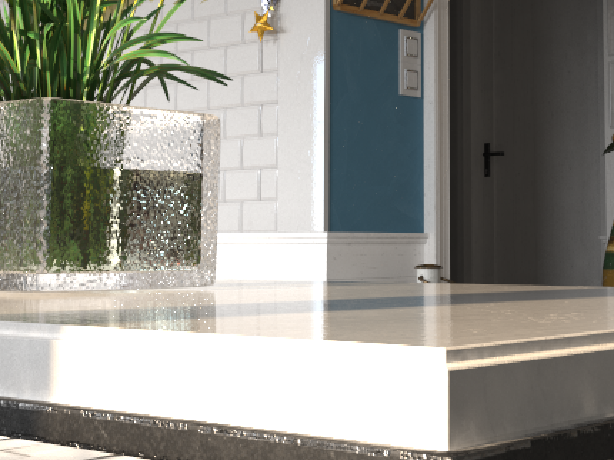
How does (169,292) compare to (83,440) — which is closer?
(83,440)

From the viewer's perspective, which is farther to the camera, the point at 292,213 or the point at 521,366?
the point at 292,213

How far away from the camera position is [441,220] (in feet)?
16.3

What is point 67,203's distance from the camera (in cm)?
115

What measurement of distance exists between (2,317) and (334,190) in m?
3.79

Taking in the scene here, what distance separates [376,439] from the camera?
0.55 metres

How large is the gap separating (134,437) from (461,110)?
7.22 meters

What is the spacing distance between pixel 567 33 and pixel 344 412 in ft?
23.1

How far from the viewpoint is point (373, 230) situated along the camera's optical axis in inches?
186

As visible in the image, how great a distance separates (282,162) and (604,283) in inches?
95.2

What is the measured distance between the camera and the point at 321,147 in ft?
14.9

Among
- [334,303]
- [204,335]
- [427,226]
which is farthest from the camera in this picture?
[427,226]

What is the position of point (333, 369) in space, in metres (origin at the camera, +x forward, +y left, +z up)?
(0.57, -0.01, -0.06)

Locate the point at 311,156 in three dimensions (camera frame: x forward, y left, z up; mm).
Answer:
(4562, -19, 265)

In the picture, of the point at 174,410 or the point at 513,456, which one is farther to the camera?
the point at 174,410

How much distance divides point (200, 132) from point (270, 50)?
350cm

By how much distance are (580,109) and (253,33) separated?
3.06 meters

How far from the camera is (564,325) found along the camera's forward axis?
68 cm

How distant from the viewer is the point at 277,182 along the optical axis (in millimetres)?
4686

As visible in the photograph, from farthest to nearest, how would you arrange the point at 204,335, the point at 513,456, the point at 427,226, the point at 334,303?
the point at 427,226 → the point at 334,303 → the point at 204,335 → the point at 513,456

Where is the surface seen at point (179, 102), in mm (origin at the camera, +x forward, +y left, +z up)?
(5066, 505, 510)

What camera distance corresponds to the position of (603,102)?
706 centimetres

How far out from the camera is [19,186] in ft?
3.78
